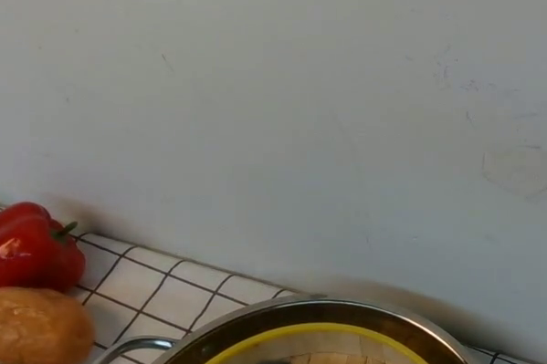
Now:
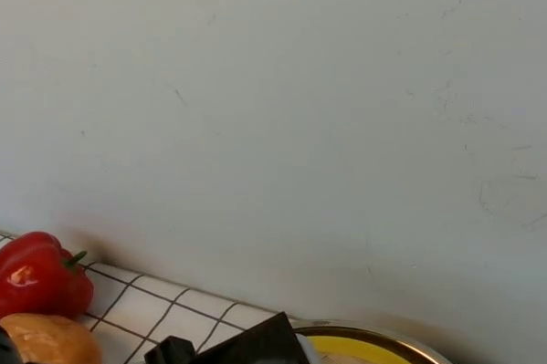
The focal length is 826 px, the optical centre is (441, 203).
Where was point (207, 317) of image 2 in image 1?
[203, 289]
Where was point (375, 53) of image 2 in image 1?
[371, 15]
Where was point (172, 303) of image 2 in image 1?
[166, 275]
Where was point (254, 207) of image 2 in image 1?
[247, 177]
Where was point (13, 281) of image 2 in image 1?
[1, 254]
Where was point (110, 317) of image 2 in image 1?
[102, 290]
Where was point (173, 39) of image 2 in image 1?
[157, 1]
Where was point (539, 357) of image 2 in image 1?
[543, 330]
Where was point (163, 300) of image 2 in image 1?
[156, 272]
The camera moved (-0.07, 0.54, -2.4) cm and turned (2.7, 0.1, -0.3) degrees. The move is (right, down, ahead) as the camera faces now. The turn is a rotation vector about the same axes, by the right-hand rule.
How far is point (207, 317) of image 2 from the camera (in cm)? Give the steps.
Match in image 1: (203, 289)
Lens distortion: small
Corrected for the turn = (203, 289) rotated by (-2.7, -0.1, 0.3) degrees = (199, 327)
Shift in y = 327 - 317 = 10 px
Pixels from centre = 327 - 203 = 124 px
Depth = (focal length * move down - pixels from centre * move ahead) / shift = (826 * 0.54 - 124 * (-2.4)) / 10 = (446.04 - (-297.6)) / 10 = 743.64 / 10 = 74.4 cm
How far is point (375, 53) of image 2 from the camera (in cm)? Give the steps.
Match in image 1: (371, 15)
Lens distortion: small
Corrected for the turn = (371, 15) rotated by (-2.7, -0.1, 0.3) degrees = (371, 55)
Shift in x = 371 - 375 = -4 px, too small to triangulate
Estimated depth: about 49.3 cm
